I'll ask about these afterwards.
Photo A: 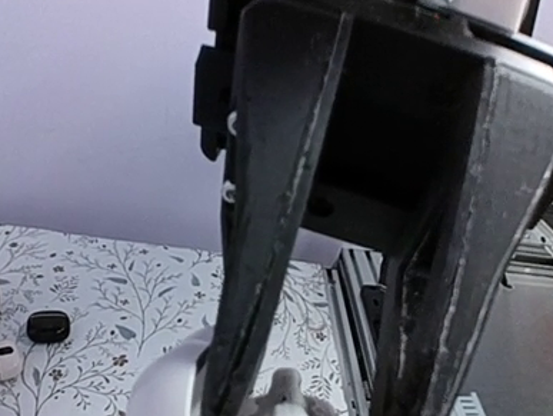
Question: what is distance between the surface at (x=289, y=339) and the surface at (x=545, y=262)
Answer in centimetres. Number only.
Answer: 61.4

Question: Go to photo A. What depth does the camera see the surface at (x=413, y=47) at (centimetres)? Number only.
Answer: 9.3

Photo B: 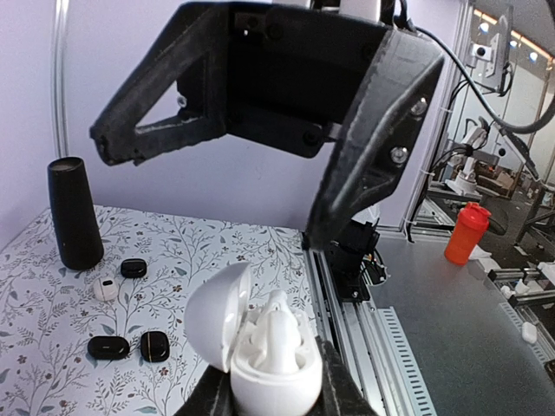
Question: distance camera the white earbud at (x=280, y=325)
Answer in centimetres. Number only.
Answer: 7.7

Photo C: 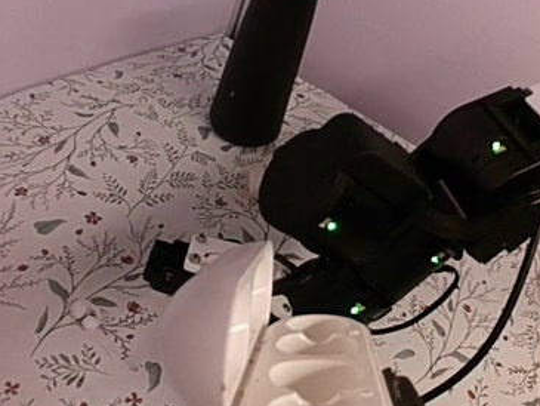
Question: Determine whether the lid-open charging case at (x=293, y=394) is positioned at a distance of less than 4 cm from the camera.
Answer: no

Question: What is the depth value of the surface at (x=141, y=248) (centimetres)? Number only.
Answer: 47.2

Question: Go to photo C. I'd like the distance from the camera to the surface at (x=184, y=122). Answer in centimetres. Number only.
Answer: 64.8

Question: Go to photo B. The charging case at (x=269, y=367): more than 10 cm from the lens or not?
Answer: no

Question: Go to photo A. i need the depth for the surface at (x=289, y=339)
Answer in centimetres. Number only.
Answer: 59.2

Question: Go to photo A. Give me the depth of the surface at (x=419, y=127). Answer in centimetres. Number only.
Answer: 10.8

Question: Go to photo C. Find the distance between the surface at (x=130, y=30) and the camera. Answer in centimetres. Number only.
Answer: 70.6

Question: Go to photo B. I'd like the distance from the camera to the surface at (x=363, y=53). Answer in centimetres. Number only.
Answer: 9.8

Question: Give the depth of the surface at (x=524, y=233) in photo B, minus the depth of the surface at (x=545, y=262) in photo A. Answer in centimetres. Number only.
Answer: 168.8

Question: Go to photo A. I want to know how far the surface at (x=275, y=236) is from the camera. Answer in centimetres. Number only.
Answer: 7.4

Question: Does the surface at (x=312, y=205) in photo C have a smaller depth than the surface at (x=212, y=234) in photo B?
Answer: yes

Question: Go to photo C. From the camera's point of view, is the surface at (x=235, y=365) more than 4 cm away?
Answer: yes

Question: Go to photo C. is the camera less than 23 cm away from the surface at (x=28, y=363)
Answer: no

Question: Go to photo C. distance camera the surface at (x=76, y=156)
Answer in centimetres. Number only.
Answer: 53.7

